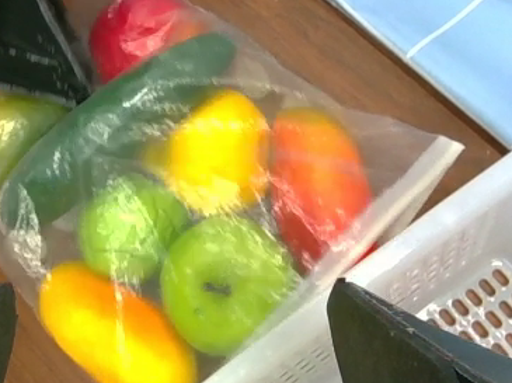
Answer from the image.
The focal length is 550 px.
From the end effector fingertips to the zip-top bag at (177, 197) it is 16 cm.
